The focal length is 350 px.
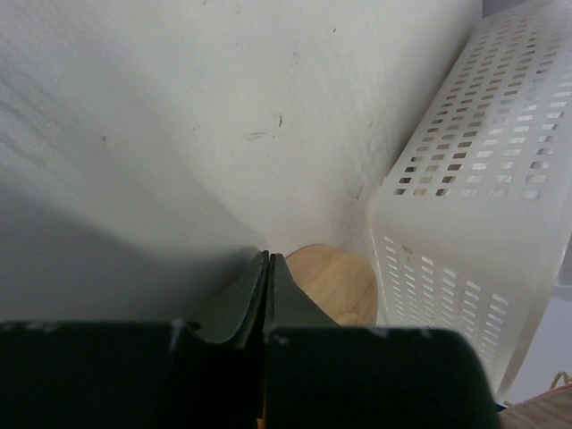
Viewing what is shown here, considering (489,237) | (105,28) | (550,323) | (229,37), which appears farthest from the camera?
(550,323)

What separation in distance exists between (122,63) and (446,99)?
0.815ft

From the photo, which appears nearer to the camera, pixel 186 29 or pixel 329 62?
pixel 186 29

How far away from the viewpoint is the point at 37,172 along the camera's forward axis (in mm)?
80

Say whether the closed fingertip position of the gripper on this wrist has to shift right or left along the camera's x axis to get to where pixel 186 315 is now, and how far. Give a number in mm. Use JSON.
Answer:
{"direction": "left", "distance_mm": 31}

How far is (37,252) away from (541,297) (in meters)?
0.186

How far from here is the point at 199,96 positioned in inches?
4.34

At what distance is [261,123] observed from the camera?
13.6cm

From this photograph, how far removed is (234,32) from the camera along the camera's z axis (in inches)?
4.54

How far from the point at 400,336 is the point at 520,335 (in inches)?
7.40

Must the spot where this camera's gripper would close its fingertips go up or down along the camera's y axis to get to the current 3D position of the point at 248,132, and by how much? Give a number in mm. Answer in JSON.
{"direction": "up", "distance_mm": 49}

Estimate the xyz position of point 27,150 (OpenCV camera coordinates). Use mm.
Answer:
(-57, -15, 77)

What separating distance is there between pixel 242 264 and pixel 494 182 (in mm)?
137

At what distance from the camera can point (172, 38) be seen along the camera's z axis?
9.8 centimetres

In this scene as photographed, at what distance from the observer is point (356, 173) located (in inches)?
8.42

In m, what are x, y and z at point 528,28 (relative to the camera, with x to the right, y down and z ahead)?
(0.192, -0.149, 0.272)

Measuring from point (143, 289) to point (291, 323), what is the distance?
0.058 m

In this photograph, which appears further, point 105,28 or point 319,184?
point 319,184

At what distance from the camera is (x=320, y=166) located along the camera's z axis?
7.01 inches

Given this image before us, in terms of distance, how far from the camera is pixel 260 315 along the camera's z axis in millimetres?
87

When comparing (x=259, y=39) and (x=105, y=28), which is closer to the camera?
(x=105, y=28)

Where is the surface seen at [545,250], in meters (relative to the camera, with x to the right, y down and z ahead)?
(0.110, 0.014, 0.146)

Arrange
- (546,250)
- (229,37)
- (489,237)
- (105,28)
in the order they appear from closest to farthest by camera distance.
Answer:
(105,28) → (229,37) → (546,250) → (489,237)

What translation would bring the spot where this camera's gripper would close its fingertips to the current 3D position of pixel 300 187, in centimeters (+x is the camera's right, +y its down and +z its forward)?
(1.3, -3.2, 1.9)

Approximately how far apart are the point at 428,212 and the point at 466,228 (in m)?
0.024

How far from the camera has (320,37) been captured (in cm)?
15.3

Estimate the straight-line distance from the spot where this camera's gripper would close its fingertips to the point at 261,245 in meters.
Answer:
0.009
